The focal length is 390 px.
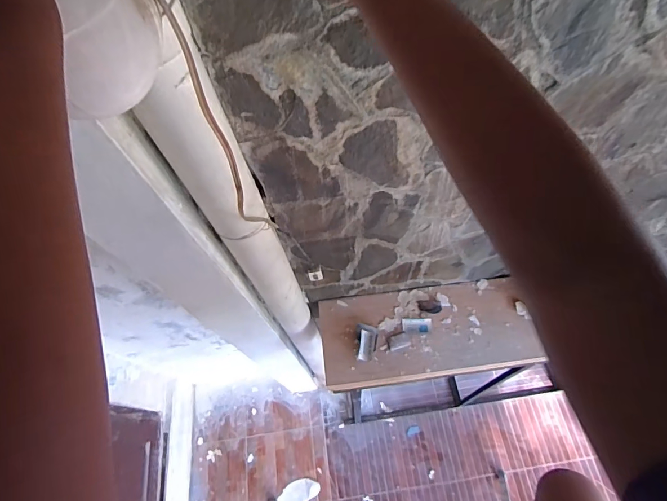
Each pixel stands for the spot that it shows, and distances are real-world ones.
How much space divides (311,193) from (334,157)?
0.399 feet

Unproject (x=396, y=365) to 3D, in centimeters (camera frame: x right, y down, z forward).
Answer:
(21.3, 38.6, 132.1)

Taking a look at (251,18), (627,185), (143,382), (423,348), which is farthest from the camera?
(143,382)

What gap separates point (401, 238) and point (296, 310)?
438 millimetres

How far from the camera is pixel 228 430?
240.1cm

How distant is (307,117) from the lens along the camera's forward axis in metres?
0.663

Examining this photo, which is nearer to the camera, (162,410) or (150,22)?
(150,22)

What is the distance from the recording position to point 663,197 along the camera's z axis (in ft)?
3.487

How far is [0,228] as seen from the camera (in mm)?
162

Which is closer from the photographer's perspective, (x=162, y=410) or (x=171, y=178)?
(x=171, y=178)

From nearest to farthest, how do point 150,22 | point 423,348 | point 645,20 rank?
point 150,22 < point 645,20 < point 423,348

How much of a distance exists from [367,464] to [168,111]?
2.313 meters

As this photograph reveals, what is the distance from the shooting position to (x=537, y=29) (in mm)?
562

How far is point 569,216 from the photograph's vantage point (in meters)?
0.215

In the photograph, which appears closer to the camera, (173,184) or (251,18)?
(251,18)

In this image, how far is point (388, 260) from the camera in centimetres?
119.5

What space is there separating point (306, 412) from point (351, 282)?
1441 mm

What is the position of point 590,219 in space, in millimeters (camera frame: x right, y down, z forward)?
(140, -17, 209)

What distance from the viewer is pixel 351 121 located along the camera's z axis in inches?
26.90

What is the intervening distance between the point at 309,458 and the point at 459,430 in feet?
3.015

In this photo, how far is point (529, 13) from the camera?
53.9 cm

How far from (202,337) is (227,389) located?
0.923 metres

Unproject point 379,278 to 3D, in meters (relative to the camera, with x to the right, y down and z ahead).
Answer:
(0.156, 0.095, 1.318)
